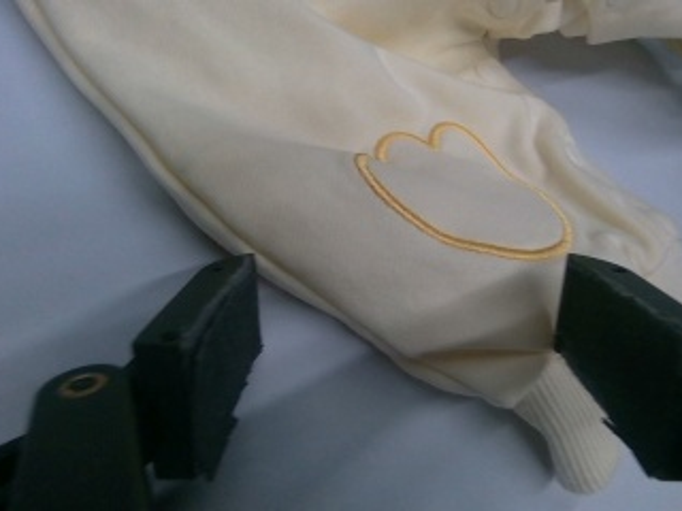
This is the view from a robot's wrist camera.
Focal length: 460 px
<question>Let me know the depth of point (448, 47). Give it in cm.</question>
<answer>That's 17.3 cm.</answer>
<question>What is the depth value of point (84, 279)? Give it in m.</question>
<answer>Approximately 0.103 m.</answer>
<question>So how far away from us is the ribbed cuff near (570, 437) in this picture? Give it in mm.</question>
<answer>It's 95 mm away.</answer>
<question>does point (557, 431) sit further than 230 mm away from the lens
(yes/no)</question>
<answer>No</answer>
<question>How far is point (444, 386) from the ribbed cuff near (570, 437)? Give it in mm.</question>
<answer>They're about 30 mm apart.</answer>
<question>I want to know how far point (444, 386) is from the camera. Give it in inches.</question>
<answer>4.4 in, roughly.</answer>
